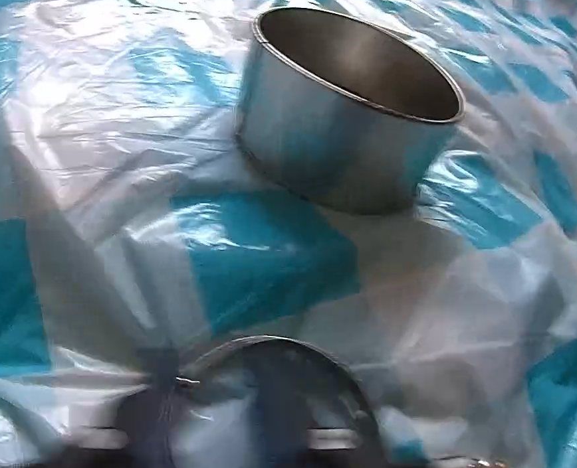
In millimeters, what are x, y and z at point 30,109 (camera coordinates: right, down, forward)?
(-98, -51, 132)

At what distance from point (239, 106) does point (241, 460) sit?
0.448 ft

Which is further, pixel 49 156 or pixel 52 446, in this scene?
pixel 49 156

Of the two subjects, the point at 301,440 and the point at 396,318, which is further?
the point at 396,318

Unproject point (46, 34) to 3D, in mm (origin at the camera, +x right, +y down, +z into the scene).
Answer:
(-121, -109, 171)

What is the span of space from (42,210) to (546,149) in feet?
0.965

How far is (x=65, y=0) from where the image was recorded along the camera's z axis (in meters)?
0.203

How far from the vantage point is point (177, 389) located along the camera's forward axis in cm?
10.7

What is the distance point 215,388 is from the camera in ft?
0.359

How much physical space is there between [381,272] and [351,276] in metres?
0.013

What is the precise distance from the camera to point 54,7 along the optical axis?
192 mm

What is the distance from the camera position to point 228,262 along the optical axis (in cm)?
12.8

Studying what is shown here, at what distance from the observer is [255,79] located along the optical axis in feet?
0.496

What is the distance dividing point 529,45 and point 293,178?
1.383 ft

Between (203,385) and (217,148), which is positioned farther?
(217,148)

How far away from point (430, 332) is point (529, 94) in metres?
0.257

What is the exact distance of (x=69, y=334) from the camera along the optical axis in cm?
10.6

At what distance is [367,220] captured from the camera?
0.543 ft

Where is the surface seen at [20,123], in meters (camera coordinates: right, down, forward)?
(-0.097, -0.044, 0.126)

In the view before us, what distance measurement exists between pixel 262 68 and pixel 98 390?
0.406ft

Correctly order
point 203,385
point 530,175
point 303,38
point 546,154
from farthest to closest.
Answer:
point 546,154 > point 530,175 > point 303,38 > point 203,385

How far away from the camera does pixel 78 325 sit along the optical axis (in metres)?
0.107

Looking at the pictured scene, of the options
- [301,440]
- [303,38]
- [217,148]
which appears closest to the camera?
[301,440]
